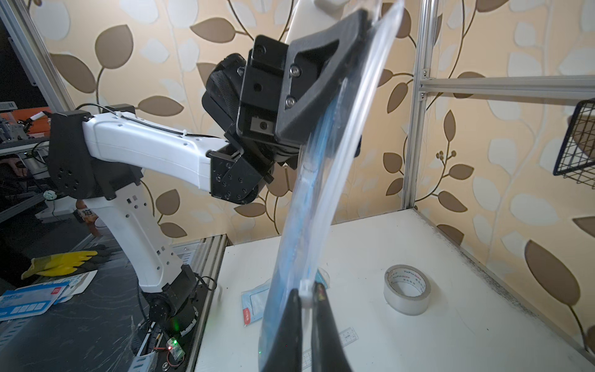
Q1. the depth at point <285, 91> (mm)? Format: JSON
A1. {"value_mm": 144}

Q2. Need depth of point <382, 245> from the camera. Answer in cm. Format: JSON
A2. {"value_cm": 65.6}

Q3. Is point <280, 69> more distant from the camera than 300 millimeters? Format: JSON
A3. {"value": false}

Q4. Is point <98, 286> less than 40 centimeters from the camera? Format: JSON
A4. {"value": false}

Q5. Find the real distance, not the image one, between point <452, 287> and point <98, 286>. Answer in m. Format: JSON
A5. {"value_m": 0.985}

